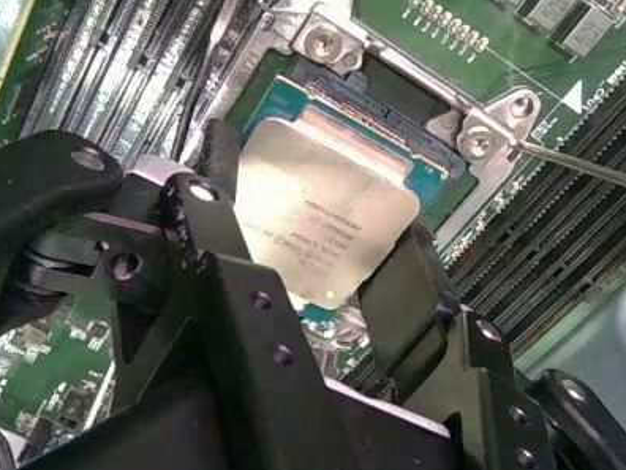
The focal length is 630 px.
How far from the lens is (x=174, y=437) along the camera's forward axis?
6.8 centimetres

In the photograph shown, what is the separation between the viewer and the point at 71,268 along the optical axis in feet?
0.323

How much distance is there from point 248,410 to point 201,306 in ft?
0.071

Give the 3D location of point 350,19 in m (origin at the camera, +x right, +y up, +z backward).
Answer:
(0.009, 0.050, -0.148)

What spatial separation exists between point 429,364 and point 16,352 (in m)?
0.144

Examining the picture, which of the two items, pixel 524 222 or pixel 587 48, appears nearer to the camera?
pixel 587 48

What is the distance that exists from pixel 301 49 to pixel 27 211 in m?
0.083

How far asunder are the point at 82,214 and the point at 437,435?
0.208ft

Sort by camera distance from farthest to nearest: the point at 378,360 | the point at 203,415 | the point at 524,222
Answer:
the point at 524,222 → the point at 378,360 → the point at 203,415

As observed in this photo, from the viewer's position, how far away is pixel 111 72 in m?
0.152

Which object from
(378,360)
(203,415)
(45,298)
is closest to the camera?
(203,415)

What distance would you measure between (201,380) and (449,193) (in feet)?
0.362

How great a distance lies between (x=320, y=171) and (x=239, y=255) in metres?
0.045

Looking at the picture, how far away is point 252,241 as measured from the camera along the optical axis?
0.147 meters

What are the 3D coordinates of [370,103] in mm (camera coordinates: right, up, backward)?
(14, 32, -156)

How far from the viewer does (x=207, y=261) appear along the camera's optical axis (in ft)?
0.293

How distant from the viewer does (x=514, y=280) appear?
0.609 feet

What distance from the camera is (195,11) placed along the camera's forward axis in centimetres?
14.6

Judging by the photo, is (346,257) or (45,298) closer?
(45,298)

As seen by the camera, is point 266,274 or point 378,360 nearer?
point 266,274

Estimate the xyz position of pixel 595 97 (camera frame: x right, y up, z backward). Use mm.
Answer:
(70, 34, -160)

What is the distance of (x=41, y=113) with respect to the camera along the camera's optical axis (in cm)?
15.7

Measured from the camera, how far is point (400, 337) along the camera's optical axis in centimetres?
13.6
